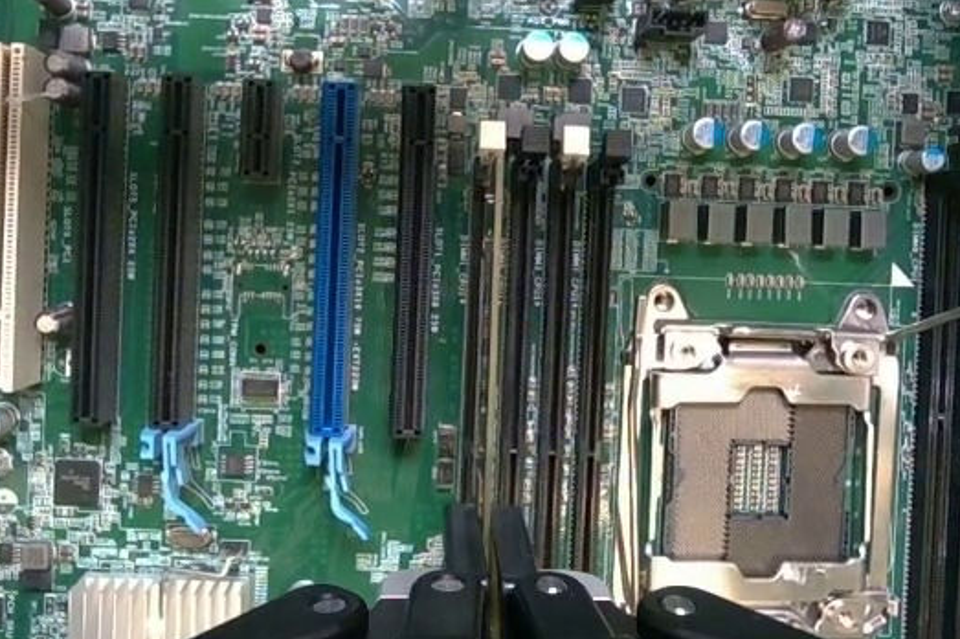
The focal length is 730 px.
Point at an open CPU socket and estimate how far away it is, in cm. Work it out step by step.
Location: (762, 478)
Edge pixels: (620, 454), (895, 474)
Apparent size = √((895 - 620)² + (474 - 454)²) = 276 px
True size ≈ 7.8 cm
Distance = focal length · true size / apparent size = 730 · 7.8 / 276 = 20.6 cm
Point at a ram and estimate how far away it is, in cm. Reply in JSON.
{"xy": [489, 358], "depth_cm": 19.3}
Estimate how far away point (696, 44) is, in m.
0.196
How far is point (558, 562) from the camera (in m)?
0.193
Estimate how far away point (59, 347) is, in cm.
19.1
